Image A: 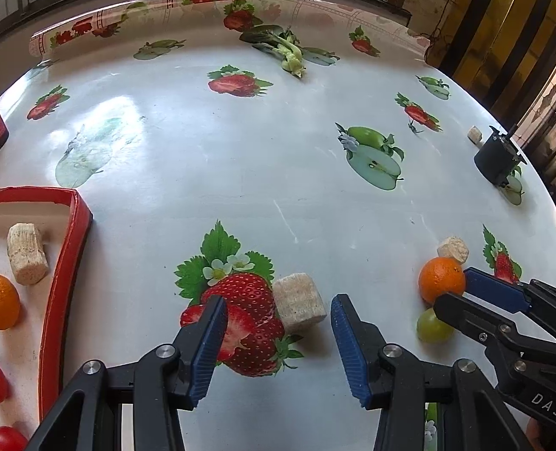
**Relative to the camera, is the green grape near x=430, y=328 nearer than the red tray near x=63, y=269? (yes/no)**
No

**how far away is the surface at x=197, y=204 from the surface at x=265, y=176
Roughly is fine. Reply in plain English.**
Straight-line distance, the surface at x=265, y=176 to the surface at x=197, y=204: 6 centimetres.

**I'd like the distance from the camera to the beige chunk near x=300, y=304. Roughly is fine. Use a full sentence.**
The range from the camera to the beige chunk near x=300, y=304 is 13 centimetres.

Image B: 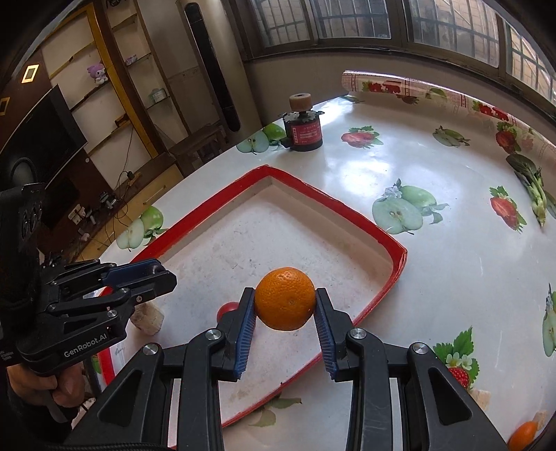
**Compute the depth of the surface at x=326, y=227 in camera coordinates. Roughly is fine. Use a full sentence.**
Looking through the camera, the surface at x=326, y=227 is about 22 centimetres away.

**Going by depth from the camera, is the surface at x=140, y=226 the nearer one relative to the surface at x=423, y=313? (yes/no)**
No

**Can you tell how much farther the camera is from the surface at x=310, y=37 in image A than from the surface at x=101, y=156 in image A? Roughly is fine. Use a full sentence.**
Along the optical axis, the surface at x=310, y=37 in image A is offset behind the surface at x=101, y=156 in image A by 23 centimetres.

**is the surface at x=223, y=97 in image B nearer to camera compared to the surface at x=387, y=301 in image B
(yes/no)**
No

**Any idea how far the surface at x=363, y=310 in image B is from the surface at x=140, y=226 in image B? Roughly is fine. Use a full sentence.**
The direct distance between the surface at x=363, y=310 in image B and the surface at x=140, y=226 in image B works out to 32 centimetres.

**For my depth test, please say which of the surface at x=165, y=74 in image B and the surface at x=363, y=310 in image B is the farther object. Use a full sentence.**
When the surface at x=165, y=74 in image B and the surface at x=363, y=310 in image B are compared by camera distance, the farther is the surface at x=165, y=74 in image B.

